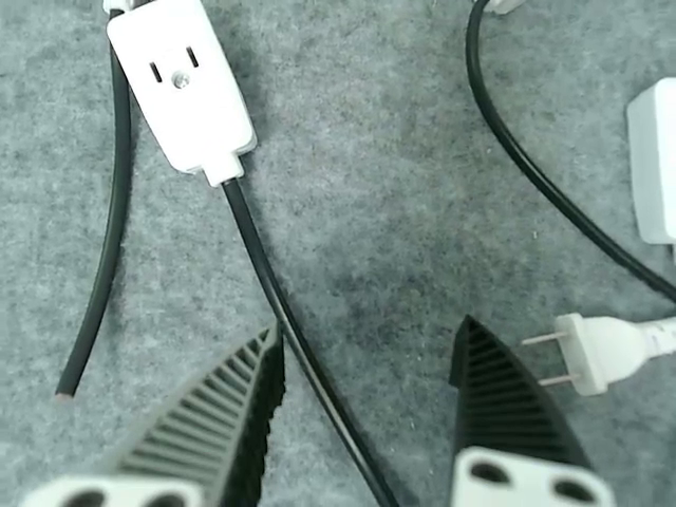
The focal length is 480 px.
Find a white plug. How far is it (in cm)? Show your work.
Position in the image: (604, 349)
Edge pixels: (596, 392), (600, 316)
Size in the image = sqrt((600 - 596)^2 + (392 - 316)^2) = 76 px
True size ≈ 2.2 cm
Distance from the camera = focal length * true size / size in the image = 480 * 2.2 / 76 = 13.9 cm
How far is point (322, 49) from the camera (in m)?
0.170
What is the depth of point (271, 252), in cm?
16.0
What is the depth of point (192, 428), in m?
0.088
